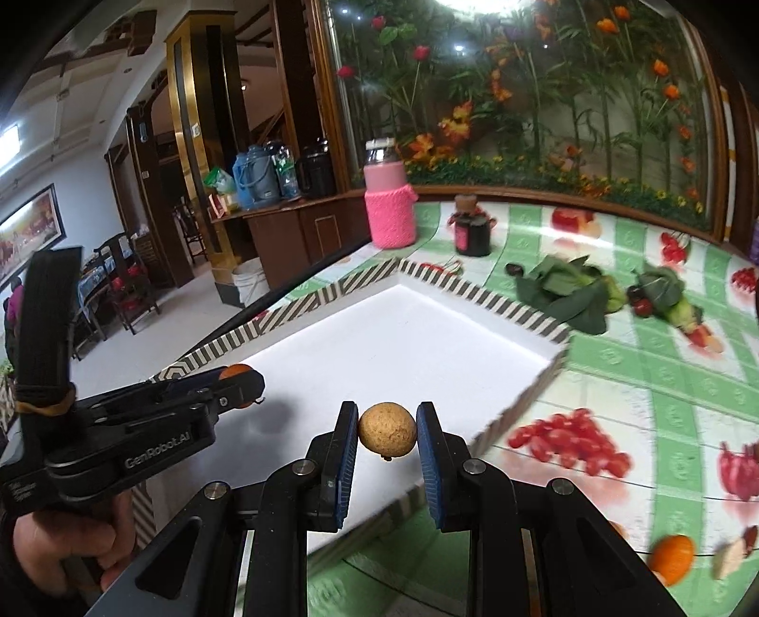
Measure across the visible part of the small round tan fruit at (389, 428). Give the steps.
True size ~ 2.2 cm
Opposite edges: (374, 452), (403, 407)
Apparent size = sqrt((403 - 374)**2 + (452 - 407)**2) = 54 px
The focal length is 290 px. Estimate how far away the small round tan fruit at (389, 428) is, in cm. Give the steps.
Depth = focal length * true size / apparent size = 290 * 2.2 / 54 = 11.8 cm
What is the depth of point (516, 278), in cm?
30.6
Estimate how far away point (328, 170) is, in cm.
123.8
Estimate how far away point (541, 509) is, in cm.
6.2
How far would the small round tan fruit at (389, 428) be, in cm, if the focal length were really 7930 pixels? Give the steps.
Depth = focal length * true size / apparent size = 7930 * 2.2 / 54 = 323.1 cm
